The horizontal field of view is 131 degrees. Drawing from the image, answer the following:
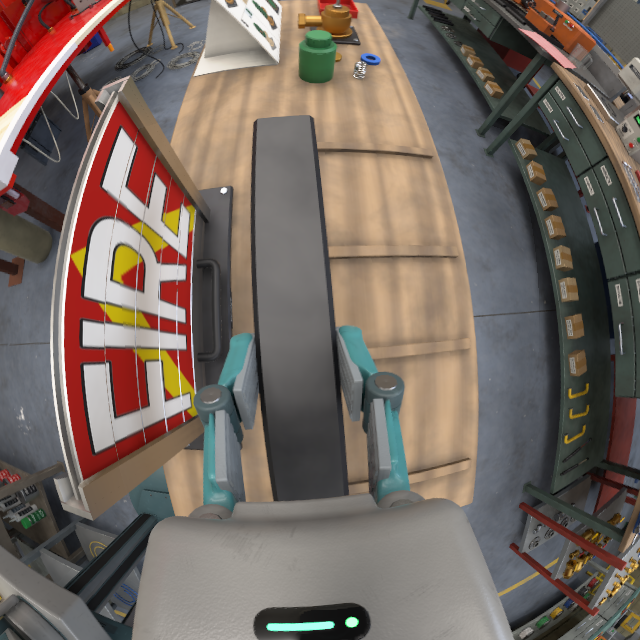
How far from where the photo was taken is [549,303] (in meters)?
1.332

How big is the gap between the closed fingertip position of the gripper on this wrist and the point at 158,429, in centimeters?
16.3

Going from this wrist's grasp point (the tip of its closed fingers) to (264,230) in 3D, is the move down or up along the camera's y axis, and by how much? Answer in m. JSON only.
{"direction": "up", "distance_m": 0.068}

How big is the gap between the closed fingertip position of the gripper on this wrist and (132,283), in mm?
153

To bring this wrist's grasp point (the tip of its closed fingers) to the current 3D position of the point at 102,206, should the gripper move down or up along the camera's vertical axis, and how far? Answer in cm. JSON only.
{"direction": "up", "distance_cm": 9.8}

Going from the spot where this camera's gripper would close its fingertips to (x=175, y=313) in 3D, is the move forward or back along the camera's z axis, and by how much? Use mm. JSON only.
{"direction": "forward", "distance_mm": 130}

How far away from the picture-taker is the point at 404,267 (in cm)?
38.4

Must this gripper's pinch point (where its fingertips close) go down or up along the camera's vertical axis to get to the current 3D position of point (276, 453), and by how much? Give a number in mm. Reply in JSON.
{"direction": "down", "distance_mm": 43}

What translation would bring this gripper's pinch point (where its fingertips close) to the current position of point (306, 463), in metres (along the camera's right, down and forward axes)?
(0.004, 0.049, -0.009)

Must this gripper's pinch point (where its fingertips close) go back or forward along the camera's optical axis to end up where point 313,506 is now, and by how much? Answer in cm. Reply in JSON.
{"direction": "back", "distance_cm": 8.2}

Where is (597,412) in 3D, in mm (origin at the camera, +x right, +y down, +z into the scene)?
(1734, 578, 1055)

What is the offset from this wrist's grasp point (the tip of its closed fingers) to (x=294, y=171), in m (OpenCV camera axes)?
(-0.004, -0.106, 0.008)

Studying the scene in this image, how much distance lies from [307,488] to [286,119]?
216 mm

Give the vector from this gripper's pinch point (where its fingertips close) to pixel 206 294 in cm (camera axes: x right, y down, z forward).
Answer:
(-14.1, -5.6, 21.7)

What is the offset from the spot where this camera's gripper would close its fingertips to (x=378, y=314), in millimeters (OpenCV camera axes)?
(90, -29, 240)

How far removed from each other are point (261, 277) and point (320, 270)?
29 mm

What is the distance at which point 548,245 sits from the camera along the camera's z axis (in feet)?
3.713

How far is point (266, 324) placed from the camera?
0.132 m

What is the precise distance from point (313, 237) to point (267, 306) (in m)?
0.042

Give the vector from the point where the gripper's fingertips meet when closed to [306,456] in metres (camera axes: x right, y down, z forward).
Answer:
(0.004, 0.045, -0.009)
